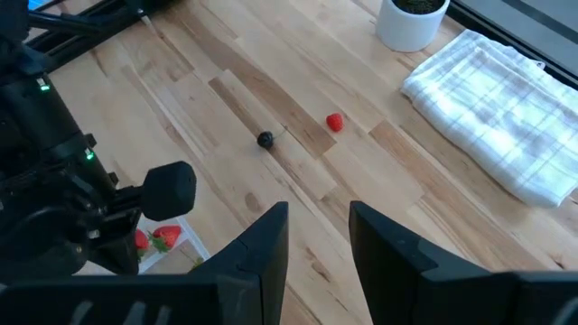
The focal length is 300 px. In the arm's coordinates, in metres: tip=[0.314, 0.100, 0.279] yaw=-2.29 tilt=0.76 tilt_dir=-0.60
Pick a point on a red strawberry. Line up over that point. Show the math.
Red strawberry: pixel (334, 120)
Going straight down, the gripper lands at: (329, 265)
Offset right in the picture ≈ 0.016 m
Offset up in the picture ≈ 0.205 m
Picture right, in the arm's axes = (cos(yaw), sin(yaw)) = (cos(-2.29), sin(-2.29)) = (-0.659, -0.752)
Picture up, in the arm's axes = (-sin(yaw), cos(yaw)) = (0.752, -0.659)
Move = offset right × picture right + offset up × picture up = 0.016 × (-0.659, -0.752) + 0.205 × (0.752, -0.659) = (0.144, -0.147) m
Target = tip + move = (0.314, 0.100) + (0.144, -0.147) = (0.458, -0.047) m
Length of the move = √(0.144² + (-0.147)²) = 0.206 m
Lined up before moving (within 0.02 m)? 0.206 ≥ 0.02, so no
